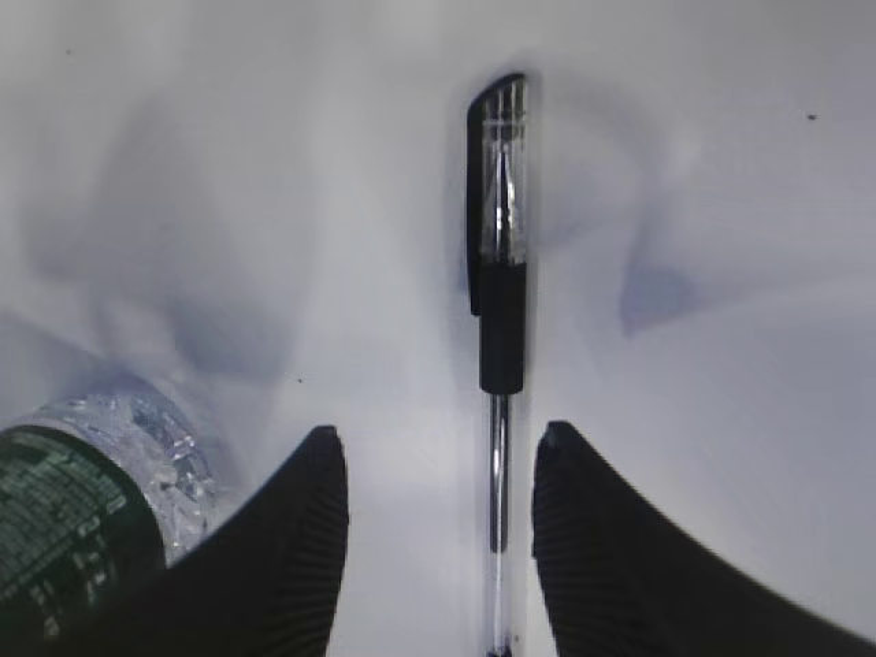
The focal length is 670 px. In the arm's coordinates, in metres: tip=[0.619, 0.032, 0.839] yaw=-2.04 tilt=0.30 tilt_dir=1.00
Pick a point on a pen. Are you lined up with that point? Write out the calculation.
Pen: at (497, 115)
Going straight down, the gripper lands at: (475, 359)
Error right in the image ≈ 0.001 m
Error up in the image ≈ 0.052 m
Image right, in the arm's axes = (cos(yaw), sin(yaw)) = (cos(-2.04), sin(-2.04)) = (-0.452, -0.892)
Image up, in the arm's axes = (-sin(yaw), cos(yaw)) = (0.892, -0.452)
Move = error right × image right + error up × image up = 0.001 × (-0.452, -0.892) + 0.052 × (0.892, -0.452) = (0.046, -0.024) m
Goal = tip + move = (0.619, 0.032) + (0.046, -0.024) = (0.665, 0.008) m
Length of the move = √(0.046² + (-0.024)²) = 0.052 m
Lined up (within 0.02 m)? 0.052 ≥ 0.02, so no
